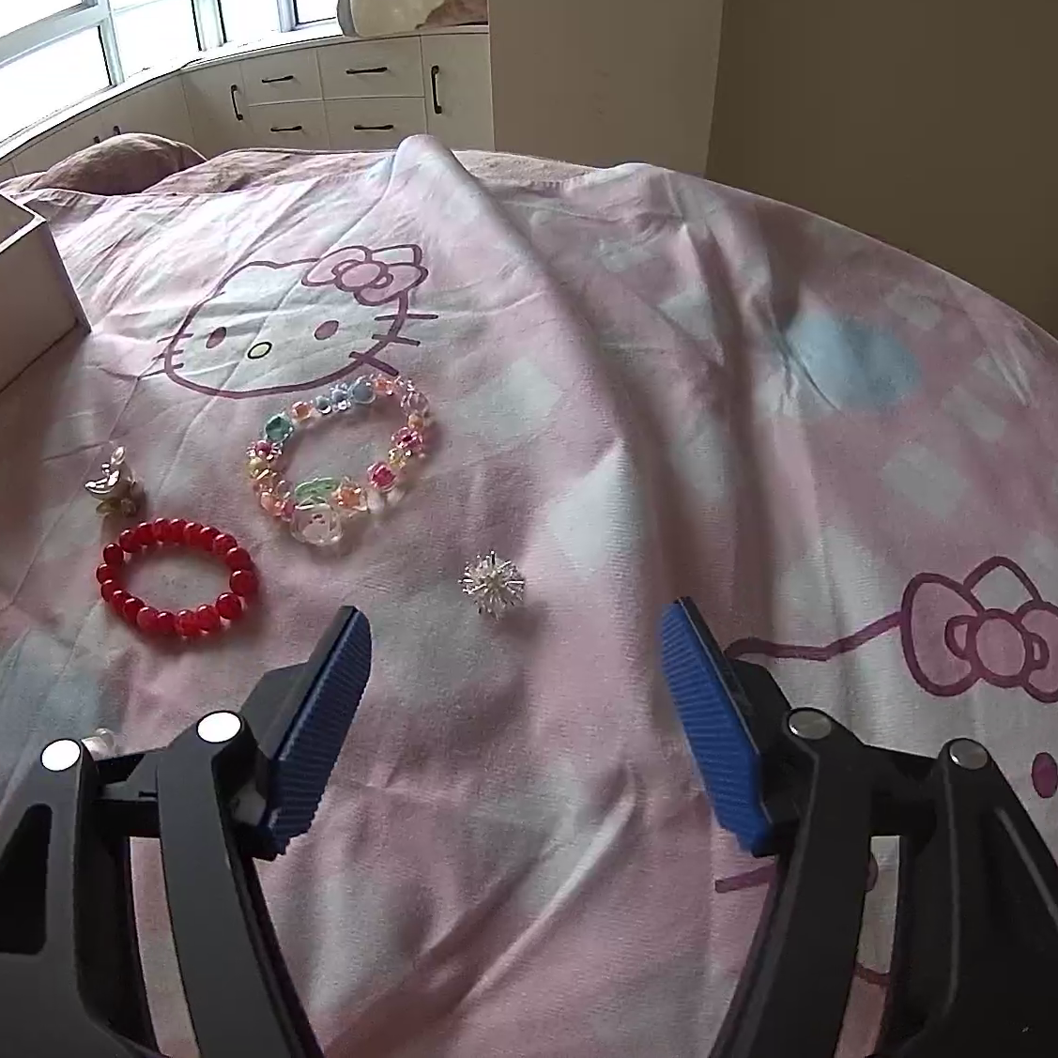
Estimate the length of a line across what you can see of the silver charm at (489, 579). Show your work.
Real span ~ 1.9 cm
Opposite edges: (475, 560), (510, 606)
Span in pixels = sqrt((510 - 475)**2 + (606 - 560)**2) = 58 px
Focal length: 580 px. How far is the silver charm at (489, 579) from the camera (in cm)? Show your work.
Depth = focal length * real span / span in pixels = 580 * 1.9 / 58 = 19.0 cm
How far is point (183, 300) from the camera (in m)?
0.322
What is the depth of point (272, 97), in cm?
139.5
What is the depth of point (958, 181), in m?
0.640
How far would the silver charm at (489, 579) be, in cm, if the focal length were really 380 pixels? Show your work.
Depth = focal length * real span / span in pixels = 380 * 1.9 / 58 = 12.4 cm
